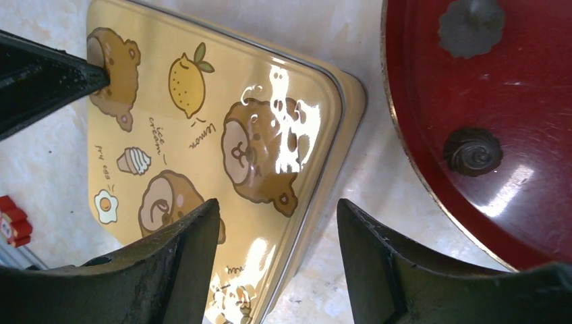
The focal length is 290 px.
Prompt: Tapping the red plate located at (499, 91) on its right edge sends it which way, away from the centre or toward the centre of the image?
Response: toward the centre

Prompt: Suppose someone pokes the red plate located at (499, 91) so it slides left in the picture; does it go toward the centre or away from the centre of the frame?
Response: toward the centre

